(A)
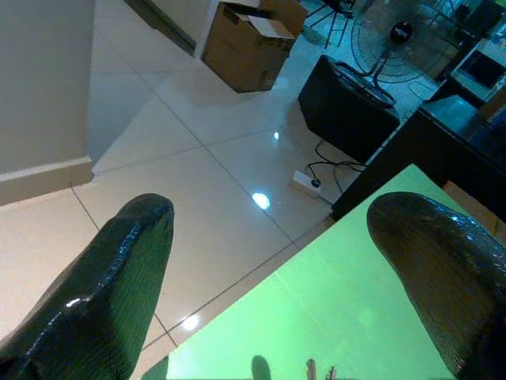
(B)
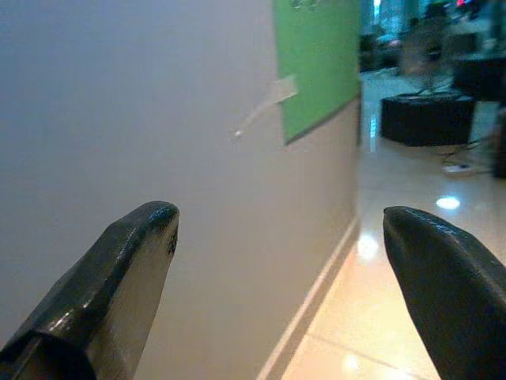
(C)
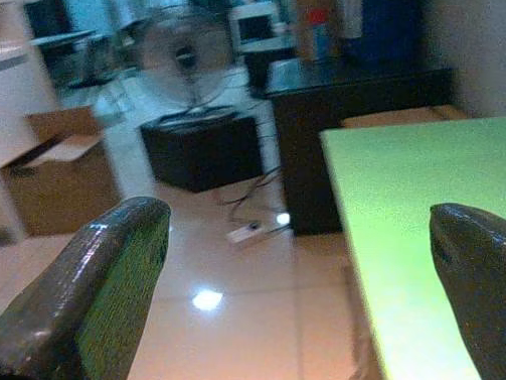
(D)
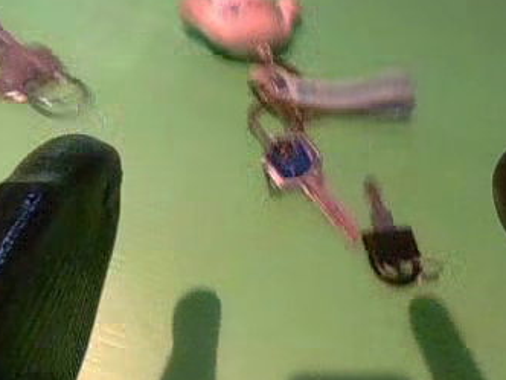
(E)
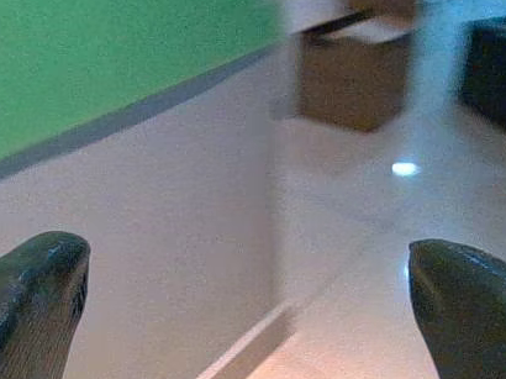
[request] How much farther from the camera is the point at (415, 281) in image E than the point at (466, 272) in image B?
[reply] 4 centimetres.
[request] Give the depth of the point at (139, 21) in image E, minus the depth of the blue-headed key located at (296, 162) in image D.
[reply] 24 centimetres.
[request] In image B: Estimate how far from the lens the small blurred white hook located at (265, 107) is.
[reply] 60 centimetres.
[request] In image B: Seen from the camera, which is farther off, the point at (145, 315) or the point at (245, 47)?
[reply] The point at (245, 47).
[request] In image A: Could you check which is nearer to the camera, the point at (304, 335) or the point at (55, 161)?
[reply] The point at (304, 335).
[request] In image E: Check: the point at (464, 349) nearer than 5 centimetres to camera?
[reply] Nope.
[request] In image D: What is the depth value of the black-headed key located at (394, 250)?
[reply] 24 centimetres.
